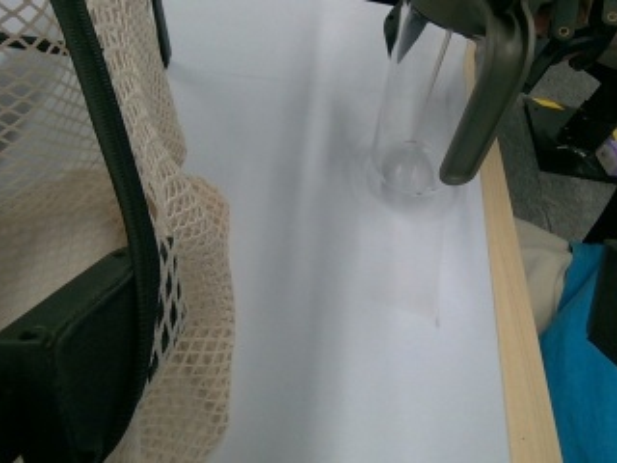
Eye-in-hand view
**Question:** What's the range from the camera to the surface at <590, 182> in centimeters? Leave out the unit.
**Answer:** 116.7

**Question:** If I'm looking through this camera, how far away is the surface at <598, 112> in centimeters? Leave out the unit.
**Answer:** 109.7

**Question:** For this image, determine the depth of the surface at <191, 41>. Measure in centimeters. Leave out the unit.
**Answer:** 36.1

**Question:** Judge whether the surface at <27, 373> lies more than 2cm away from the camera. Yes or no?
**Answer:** Yes.

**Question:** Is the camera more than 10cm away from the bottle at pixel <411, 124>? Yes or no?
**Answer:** Yes.

